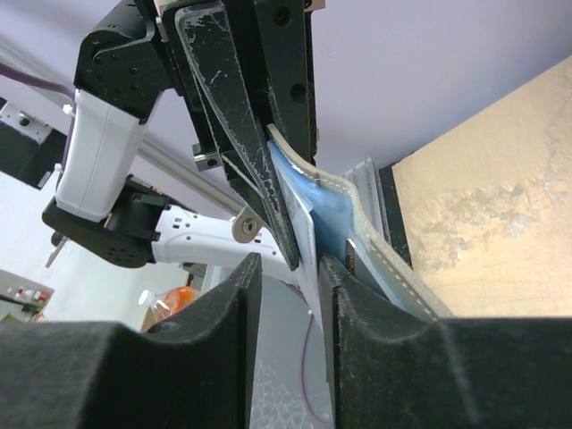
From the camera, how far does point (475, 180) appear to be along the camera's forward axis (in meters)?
0.519

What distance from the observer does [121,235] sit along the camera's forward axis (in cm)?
41.2

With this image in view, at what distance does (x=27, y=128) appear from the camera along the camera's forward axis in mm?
991

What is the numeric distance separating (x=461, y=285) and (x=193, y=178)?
555mm

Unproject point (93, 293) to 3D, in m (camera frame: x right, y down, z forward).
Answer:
(-1.458, 0.546, 2.552)

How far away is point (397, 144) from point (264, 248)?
38.2cm

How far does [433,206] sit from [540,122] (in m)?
0.181

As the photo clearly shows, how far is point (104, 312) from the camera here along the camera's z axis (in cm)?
256.3

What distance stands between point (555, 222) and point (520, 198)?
0.182 feet

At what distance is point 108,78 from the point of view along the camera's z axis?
0.255 metres

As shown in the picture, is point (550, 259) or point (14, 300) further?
point (14, 300)

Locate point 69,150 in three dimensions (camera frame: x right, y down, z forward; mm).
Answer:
(-207, -64, 323)

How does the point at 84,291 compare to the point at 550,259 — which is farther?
the point at 84,291

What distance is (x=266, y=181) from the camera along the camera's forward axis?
6.43 inches

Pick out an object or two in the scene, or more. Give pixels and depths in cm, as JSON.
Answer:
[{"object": "blue holder", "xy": [336, 218], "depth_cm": 12.8}, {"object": "pale card", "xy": [306, 246], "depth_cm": 15.2}]

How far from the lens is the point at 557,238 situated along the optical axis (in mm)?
396

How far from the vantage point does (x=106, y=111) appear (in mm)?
280

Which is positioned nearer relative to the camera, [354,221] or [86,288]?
[354,221]
